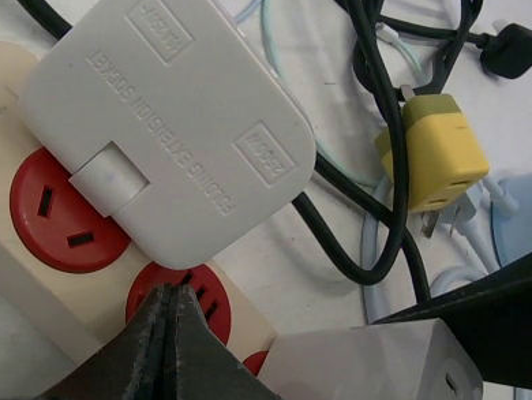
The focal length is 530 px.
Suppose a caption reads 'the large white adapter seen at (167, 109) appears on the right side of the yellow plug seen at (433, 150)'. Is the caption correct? no
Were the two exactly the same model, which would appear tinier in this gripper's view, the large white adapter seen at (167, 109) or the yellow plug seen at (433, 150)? the yellow plug
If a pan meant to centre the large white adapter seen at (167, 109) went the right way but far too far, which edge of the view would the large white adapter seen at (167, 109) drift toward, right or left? right
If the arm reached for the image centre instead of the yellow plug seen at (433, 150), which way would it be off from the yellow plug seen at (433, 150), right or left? left
